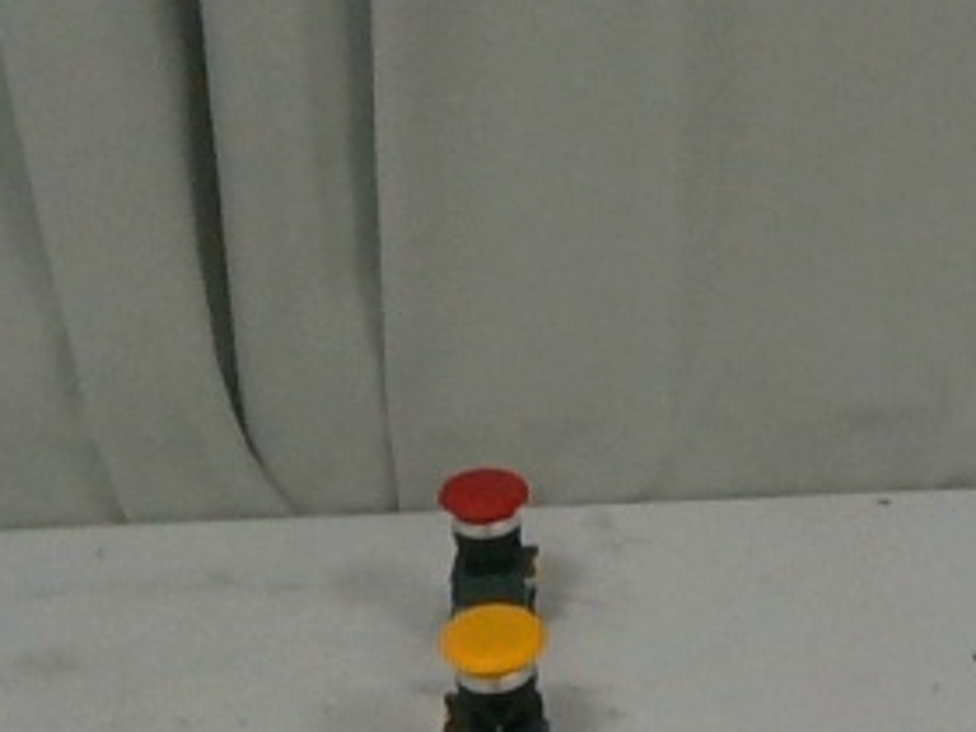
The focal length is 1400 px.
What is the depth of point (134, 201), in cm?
59.8
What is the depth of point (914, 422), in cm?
69.3
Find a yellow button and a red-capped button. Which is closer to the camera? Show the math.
Yellow button: pixel (494, 642), depth: about 49.0 cm
Red-capped button: pixel (477, 499), depth: about 58.3 cm
Comparison: 49.0 < 58.3
Closer to the camera: yellow button
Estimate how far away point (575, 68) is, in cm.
58.1
